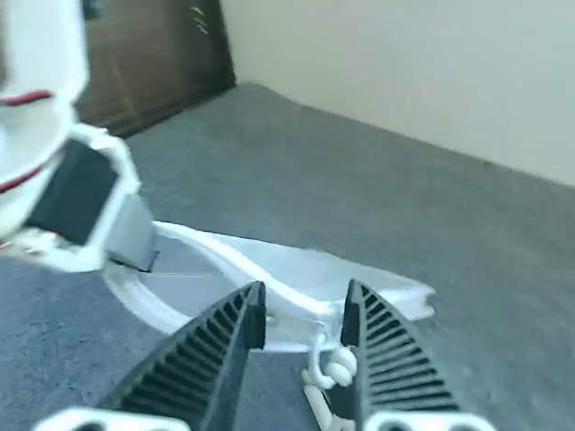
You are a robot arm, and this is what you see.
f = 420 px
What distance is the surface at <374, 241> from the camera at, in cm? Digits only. 40.7
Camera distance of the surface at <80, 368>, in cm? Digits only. 34.9
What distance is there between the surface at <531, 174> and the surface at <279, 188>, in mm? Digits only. 280
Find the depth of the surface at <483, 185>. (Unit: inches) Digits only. 17.6
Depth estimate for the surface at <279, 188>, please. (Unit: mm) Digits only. 499
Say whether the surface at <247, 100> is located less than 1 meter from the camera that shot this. Yep.
